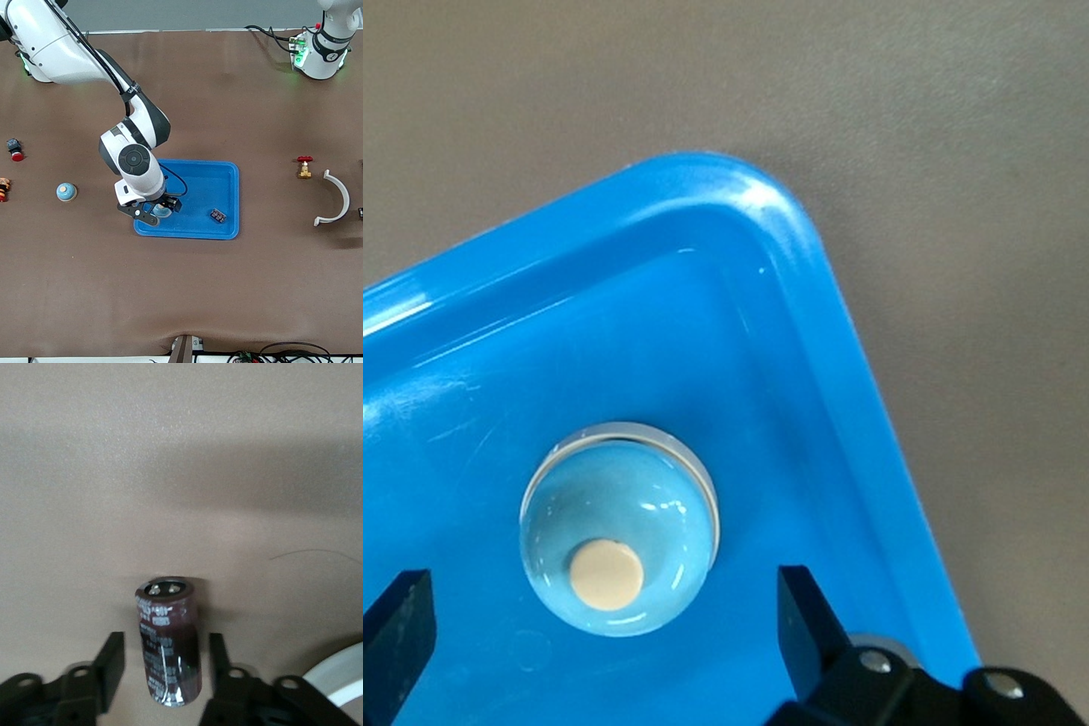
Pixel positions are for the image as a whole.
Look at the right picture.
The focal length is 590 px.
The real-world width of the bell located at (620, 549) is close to 60 millimetres.
